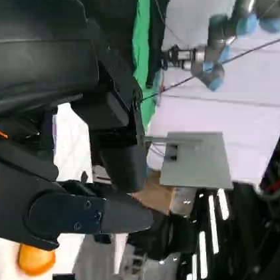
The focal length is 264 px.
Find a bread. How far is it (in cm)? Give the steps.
Pixel: (36, 259)
Endpoints: (17, 258), (53, 265)
Size in the image = sqrt((53 - 17)**2 + (265 - 258)**2) = 37 px
Real size ~ 5.6 cm
Depth = focal length * real size / size in the image = 264 * 5.6 / 37 = 40.0 cm
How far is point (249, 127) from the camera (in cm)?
192.6
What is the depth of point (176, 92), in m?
1.938
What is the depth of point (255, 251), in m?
3.866
